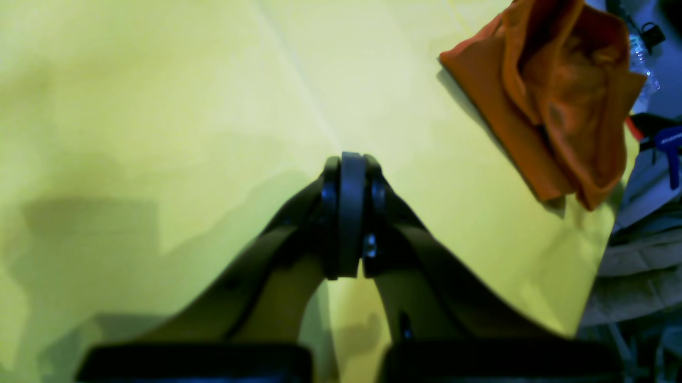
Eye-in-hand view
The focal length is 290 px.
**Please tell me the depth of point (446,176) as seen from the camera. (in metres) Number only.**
0.197

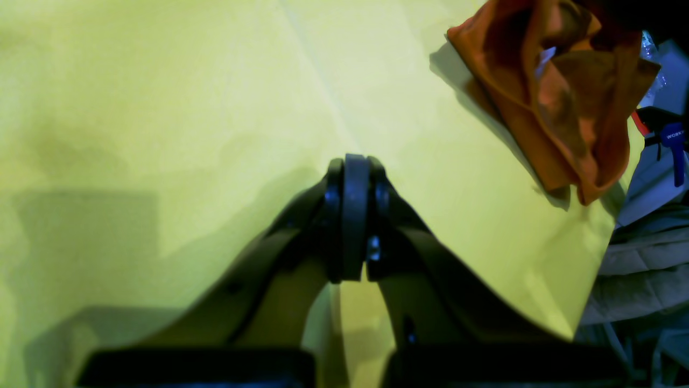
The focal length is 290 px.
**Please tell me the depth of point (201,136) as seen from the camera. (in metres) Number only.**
0.116

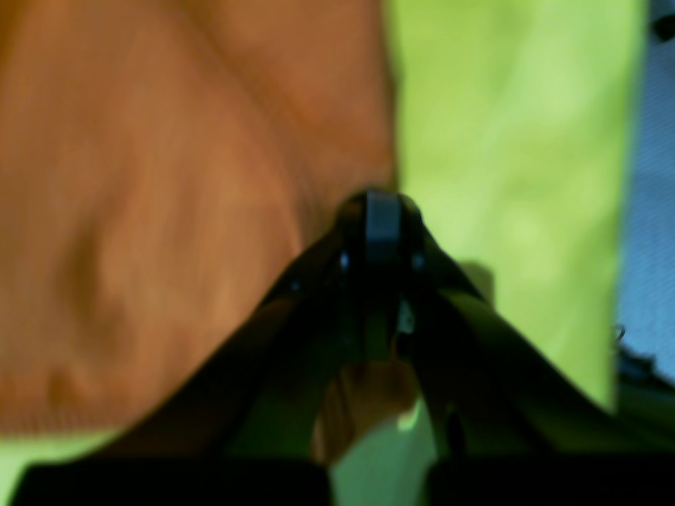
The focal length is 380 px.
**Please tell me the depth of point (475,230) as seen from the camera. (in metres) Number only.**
0.111

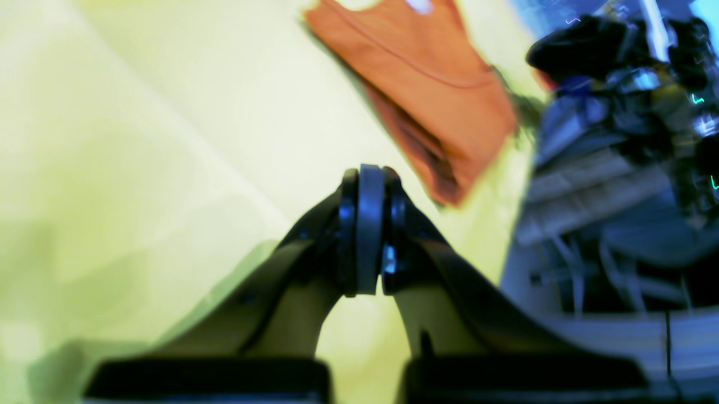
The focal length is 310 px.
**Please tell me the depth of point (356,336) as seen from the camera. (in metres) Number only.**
0.198

